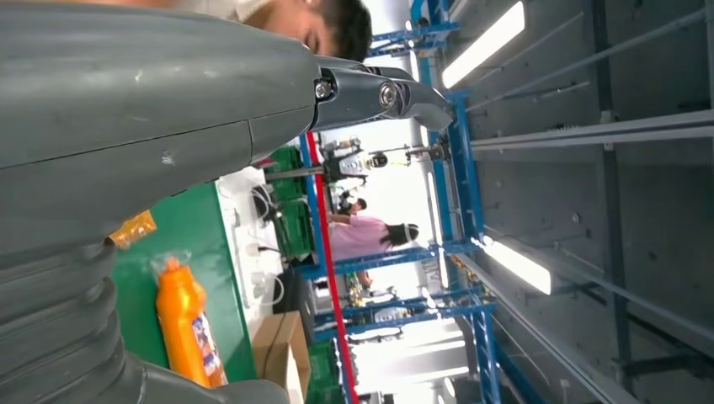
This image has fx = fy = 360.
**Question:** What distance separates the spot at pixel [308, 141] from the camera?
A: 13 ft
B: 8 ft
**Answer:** B

